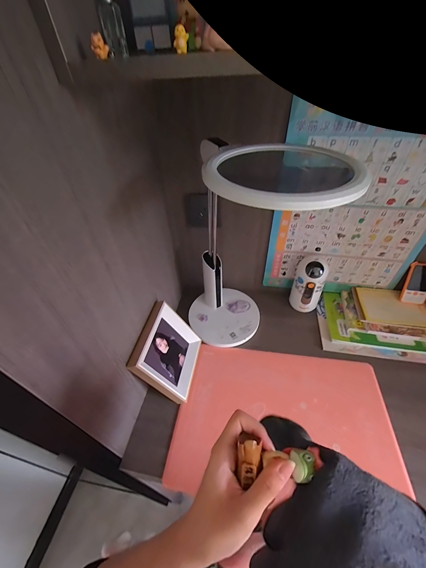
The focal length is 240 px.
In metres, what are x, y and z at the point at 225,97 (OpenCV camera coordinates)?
(0.026, -0.376, 0.485)

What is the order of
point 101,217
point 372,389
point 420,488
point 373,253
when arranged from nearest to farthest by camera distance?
1. point 101,217
2. point 420,488
3. point 372,389
4. point 373,253

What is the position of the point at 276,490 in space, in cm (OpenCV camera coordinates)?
(5.0, 16.3, 19.0)

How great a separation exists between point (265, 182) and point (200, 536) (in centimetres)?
57.9

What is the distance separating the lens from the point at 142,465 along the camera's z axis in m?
0.491

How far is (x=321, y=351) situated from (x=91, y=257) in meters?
0.598

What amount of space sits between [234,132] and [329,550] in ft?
2.089

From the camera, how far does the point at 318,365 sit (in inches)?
24.28

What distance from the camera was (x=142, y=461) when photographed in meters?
0.494

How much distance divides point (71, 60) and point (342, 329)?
0.760 m

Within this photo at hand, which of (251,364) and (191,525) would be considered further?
(251,364)

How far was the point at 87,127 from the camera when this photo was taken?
32.2 cm

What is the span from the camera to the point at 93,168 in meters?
0.335

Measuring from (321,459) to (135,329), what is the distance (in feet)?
1.322

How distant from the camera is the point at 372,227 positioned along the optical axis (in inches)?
23.86

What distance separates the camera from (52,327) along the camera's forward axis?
0.972 feet

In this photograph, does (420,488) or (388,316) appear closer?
(420,488)

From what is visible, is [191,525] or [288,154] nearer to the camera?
[191,525]

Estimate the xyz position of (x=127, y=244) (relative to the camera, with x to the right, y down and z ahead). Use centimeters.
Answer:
(-15.8, -7.3, 44.3)

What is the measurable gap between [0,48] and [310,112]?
1.561ft

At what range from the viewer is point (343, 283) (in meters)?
0.744

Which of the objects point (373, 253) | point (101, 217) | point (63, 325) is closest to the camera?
point (63, 325)

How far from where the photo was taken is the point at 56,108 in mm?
276
